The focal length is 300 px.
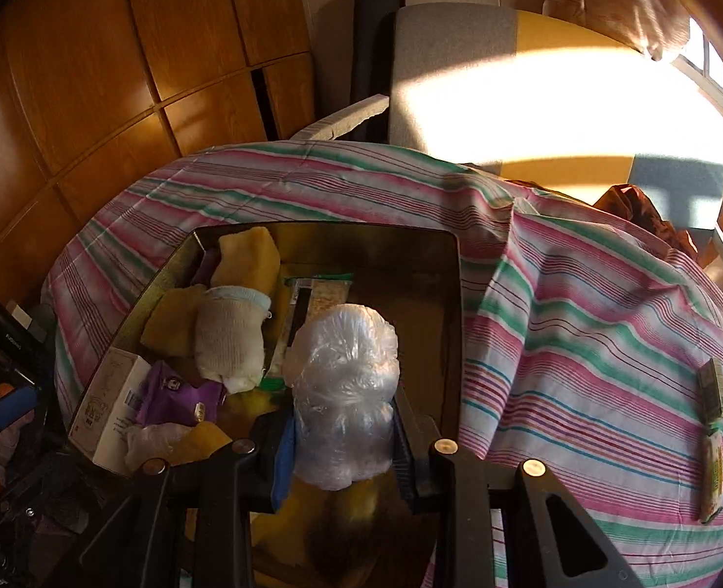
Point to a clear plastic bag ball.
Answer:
(342, 392)

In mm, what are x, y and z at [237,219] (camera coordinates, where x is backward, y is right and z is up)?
(-380, -170, 104)

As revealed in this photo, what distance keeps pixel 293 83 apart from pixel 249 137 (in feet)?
1.01

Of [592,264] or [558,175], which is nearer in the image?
[592,264]

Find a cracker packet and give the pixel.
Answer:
[712, 477]

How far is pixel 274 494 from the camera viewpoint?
2.42 inches

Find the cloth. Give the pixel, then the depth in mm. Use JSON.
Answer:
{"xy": [570, 349], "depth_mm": 205}

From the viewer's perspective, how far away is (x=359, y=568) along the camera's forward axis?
0.13 metres

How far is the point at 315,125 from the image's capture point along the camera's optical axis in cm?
65.8

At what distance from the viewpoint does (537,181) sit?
0.71 m

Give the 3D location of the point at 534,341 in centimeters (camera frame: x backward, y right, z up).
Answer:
(-22.7, 15.0, -3.9)

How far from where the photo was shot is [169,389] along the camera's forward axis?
17.2 cm

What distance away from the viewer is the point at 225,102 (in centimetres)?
81.2

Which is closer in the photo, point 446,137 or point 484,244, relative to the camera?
point 484,244

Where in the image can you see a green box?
[713,388]

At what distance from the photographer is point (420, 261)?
266 millimetres

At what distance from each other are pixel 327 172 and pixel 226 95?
75.9cm

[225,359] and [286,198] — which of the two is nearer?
[225,359]

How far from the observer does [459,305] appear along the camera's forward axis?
7.64 inches

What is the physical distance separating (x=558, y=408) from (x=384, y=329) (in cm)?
17.6

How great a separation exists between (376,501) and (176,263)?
28.7cm
